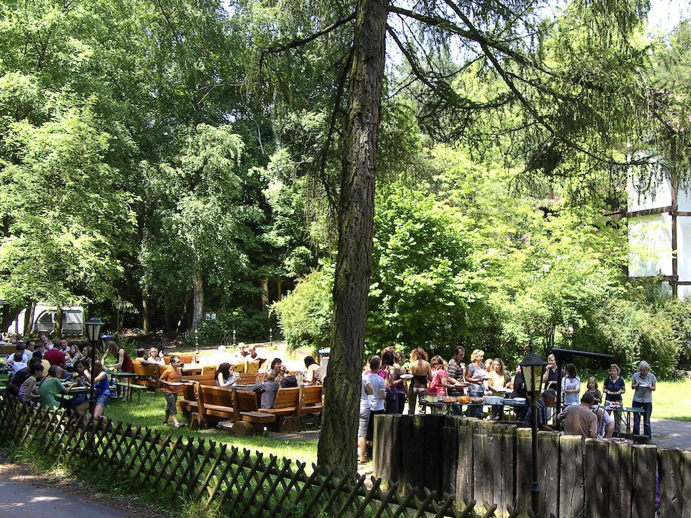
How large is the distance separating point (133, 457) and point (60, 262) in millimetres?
19123

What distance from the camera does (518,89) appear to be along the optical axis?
10.1 meters

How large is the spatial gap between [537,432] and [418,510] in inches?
105

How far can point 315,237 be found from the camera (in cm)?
1105

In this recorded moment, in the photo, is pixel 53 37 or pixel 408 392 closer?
pixel 408 392

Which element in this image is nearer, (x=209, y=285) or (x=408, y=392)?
(x=408, y=392)

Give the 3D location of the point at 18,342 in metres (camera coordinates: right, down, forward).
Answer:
(-8.16, 2.08, 17.06)

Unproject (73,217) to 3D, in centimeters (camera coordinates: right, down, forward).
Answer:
(-1026, -156, 2584)

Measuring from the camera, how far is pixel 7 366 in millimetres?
17091

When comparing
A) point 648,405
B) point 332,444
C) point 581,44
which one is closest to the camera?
point 332,444

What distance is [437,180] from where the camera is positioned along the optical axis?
31962mm

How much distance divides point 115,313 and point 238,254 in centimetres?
940

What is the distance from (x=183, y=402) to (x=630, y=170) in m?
9.50

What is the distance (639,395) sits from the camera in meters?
13.0

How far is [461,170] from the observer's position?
2877 centimetres

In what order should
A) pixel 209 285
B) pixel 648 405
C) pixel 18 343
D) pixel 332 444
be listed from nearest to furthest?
pixel 332 444, pixel 648 405, pixel 18 343, pixel 209 285

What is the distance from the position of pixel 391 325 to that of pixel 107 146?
13159 mm

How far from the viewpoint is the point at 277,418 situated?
1326 centimetres

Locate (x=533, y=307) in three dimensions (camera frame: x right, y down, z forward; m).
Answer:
(6.74, 1.76, 24.57)

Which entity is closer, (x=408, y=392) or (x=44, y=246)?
(x=408, y=392)

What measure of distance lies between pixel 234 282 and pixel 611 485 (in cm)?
3560

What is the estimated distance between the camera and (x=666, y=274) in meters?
27.8

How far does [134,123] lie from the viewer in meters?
37.1
